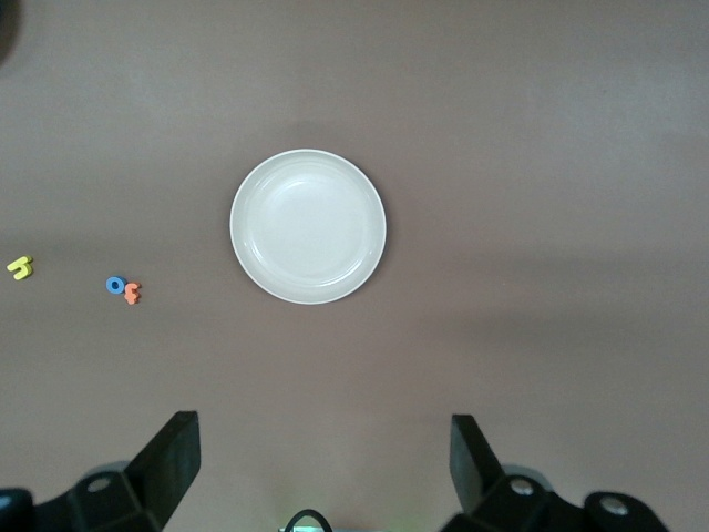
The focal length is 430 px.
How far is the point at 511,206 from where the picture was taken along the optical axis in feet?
1.82

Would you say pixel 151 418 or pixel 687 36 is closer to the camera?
pixel 687 36

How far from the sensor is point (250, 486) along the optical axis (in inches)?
26.47

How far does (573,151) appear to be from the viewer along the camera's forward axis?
1.756 ft

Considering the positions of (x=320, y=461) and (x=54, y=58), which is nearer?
(x=54, y=58)

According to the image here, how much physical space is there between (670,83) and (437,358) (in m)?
0.45

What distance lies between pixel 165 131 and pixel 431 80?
34.1 centimetres

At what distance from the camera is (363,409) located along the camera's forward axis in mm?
633

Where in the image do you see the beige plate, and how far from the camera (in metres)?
(308, 226), 0.565 metres

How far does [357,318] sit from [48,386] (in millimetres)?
480

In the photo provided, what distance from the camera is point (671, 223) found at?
553 millimetres

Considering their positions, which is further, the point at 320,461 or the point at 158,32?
the point at 320,461

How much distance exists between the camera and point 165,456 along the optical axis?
0.12 meters

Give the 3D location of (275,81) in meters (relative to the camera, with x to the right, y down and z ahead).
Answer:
(-0.101, -0.230, 0.526)

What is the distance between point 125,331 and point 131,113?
30.2 centimetres

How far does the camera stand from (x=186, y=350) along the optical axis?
2.030ft

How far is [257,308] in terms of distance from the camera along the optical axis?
0.60 meters

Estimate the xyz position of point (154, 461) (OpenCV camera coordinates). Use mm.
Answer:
(-56, 54, 117)
